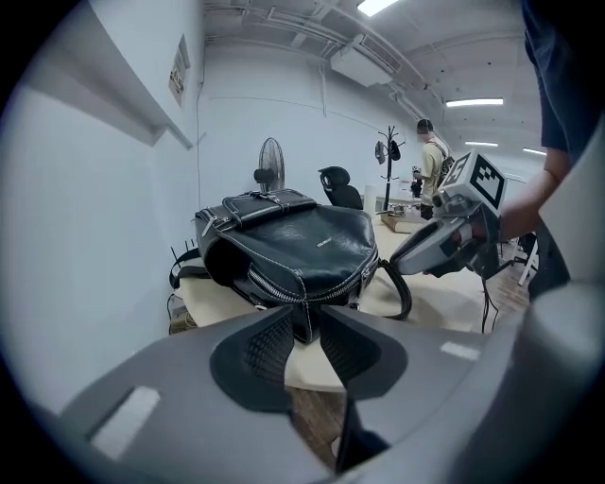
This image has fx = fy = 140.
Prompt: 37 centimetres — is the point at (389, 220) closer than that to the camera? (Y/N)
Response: N

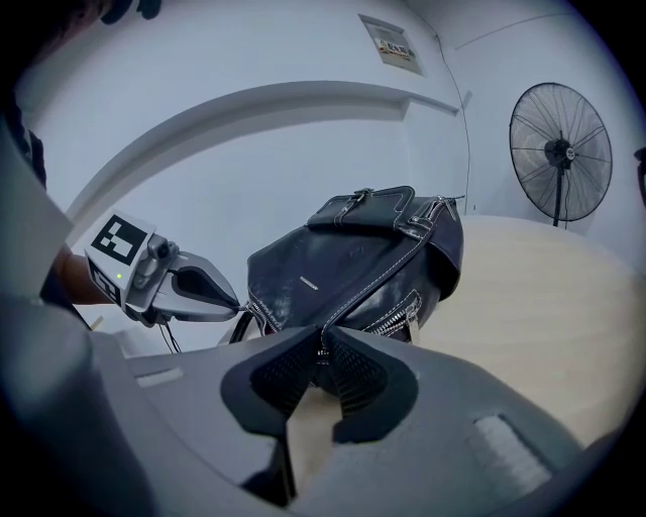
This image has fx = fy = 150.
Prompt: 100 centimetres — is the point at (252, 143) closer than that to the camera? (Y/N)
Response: Y

